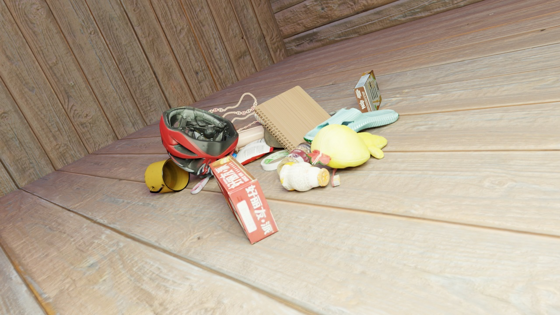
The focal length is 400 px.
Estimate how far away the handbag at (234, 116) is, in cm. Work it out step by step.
Opposite edges: (213, 108), (237, 151)
Physical size ≈ 16.2 cm
Apparent size = √((237 − 213)² + (151 − 108)²) = 49 px
Distance = focal length × physical size / apparent size = 400 × 16.2 / 49 = 132.2 cm
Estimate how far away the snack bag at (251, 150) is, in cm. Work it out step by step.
Opposite edges: (236, 160), (266, 144)
Physical size ≈ 10.2 cm
Apparent size = √((266 − 236)² + (160 − 144)²) = 34 px
Distance = focal length × physical size / apparent size = 400 × 10.2 / 34 = 120.0 cm
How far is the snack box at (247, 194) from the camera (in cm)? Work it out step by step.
Opposite edges: (224, 157), (264, 238)
Physical size ≈ 18.5 cm
Apparent size = √((264 − 224)² + (238 − 157)²) = 90 px
Distance = focal length × physical size / apparent size = 400 × 18.5 / 90 = 82.2 cm
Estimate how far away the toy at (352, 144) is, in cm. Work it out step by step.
Opposite edges: (311, 141), (384, 156)
Physical size ≈ 16.2 cm
Apparent size = √((384 − 311)² + (156 − 141)²) = 75 px
Distance = focal length × physical size / apparent size = 400 × 16.2 / 75 = 86.4 cm
